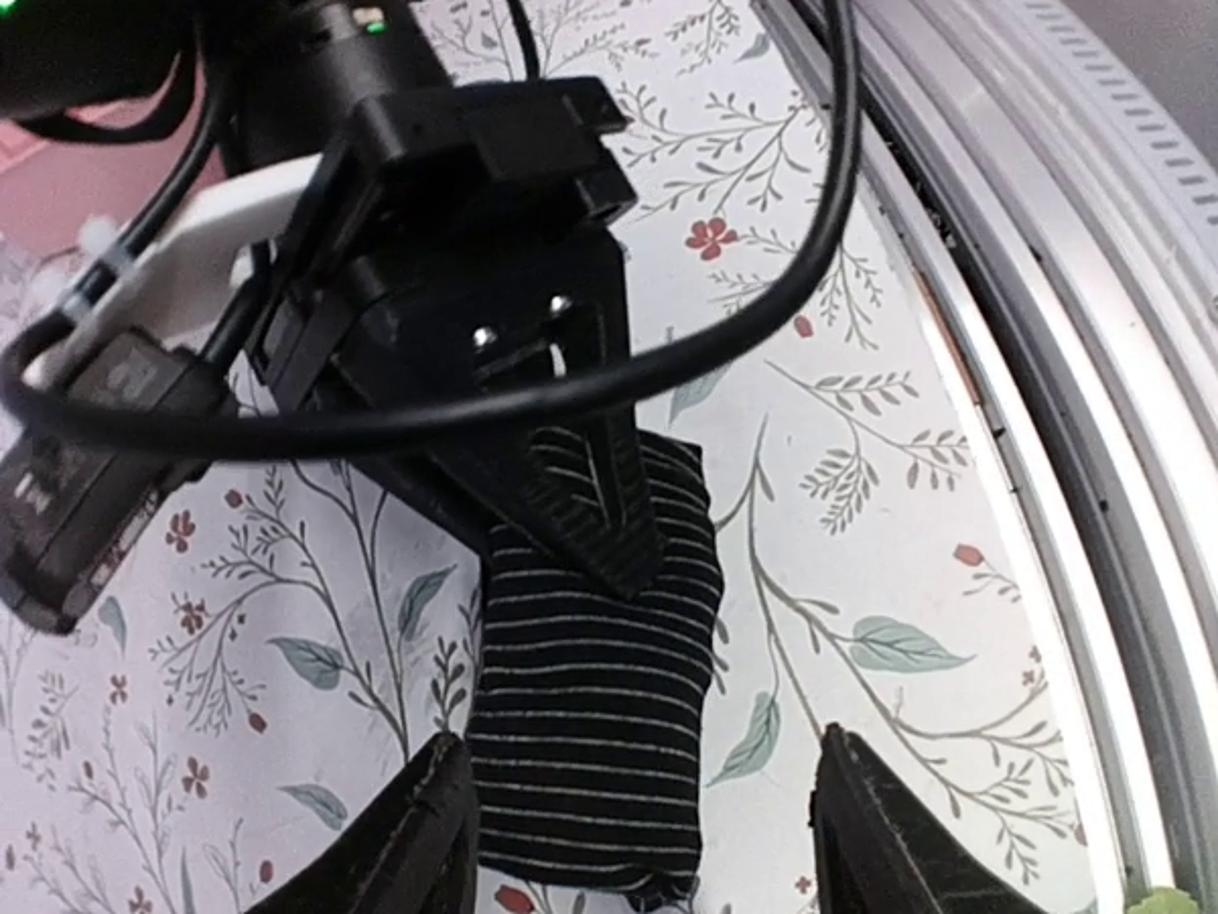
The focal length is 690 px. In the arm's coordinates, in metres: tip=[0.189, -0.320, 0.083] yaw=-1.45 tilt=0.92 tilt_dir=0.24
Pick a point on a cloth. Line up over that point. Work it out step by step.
Cloth: at (583, 726)
Going straight down, the gripper lands at: (684, 758)
Gap right in the image ≈ -0.019 m
Gap up in the image ≈ 0.007 m
Image right, in the arm's axes = (cos(yaw), sin(yaw)) = (cos(-1.45), sin(-1.45)) = (0.121, -0.993)
Image up, in the arm's axes = (-sin(yaw), cos(yaw)) = (0.993, 0.121)
Move = gap right × image right + gap up × image up = -0.019 × (0.121, -0.993) + 0.007 × (0.993, 0.121) = (0.005, 0.020) m
New position = tip + move = (0.189, -0.320) + (0.005, 0.020) = (0.194, -0.300) m
Length of the move = √(0.005² + 0.020²) = 0.021 m
Lined up before moving (within 0.02 m)? 0.021 ≥ 0.02, so no
